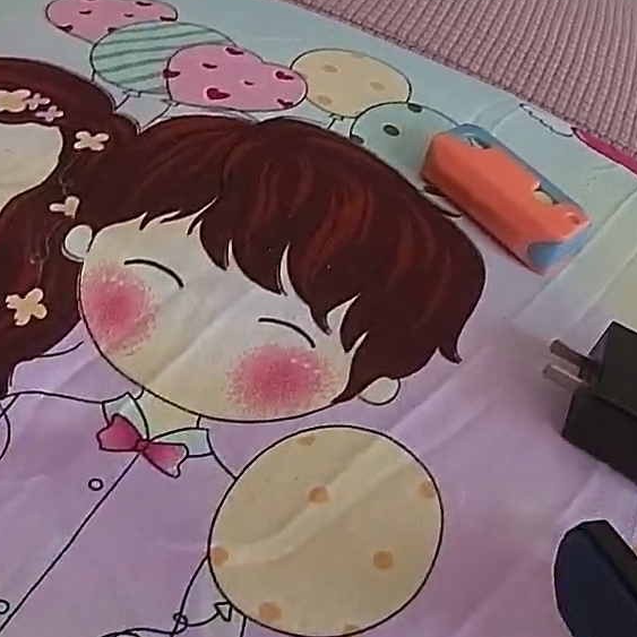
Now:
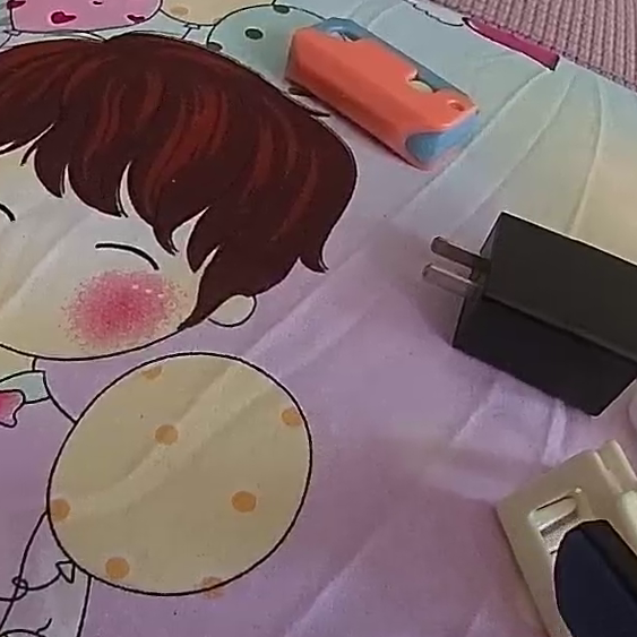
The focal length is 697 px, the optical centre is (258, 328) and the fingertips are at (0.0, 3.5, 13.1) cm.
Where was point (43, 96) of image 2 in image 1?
[204, 170]
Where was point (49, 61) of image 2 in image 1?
[207, 136]
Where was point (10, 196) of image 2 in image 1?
[178, 263]
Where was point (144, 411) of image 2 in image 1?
[298, 473]
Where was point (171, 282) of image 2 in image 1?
[326, 359]
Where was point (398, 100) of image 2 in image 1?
[523, 208]
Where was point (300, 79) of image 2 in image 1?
[434, 179]
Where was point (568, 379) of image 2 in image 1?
out of view
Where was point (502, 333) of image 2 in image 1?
[605, 428]
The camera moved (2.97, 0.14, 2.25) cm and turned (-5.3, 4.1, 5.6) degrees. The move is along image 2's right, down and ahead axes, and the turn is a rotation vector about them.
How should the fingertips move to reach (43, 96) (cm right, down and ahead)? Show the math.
Same point in image 1: (204, 170)
Lens distortion: too large to triangulate
Estimated depth ~ 22.3 cm
Right of the camera ~ -7.4 cm
Down from the camera ~ -8.0 cm
Offset = (right, down, depth) - fingertips = (-7.4, -8.0, 22.3) - (0.0, 3.5, 13.1) = (-7.4, -11.5, 9.2) cm
Between the fingers? no
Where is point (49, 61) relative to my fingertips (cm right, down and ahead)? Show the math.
Same point in image 1: (207, 136)
Lens distortion: too large to triangulate
Estimated depth ~ 23.5 cm
Right of the camera ~ -7.7 cm
Down from the camera ~ -9.8 cm
Offset = (right, down, depth) - fingertips = (-7.7, -9.8, 23.5) - (0.0, 3.5, 13.1) = (-7.7, -13.3, 10.4) cm
Between the fingers? no
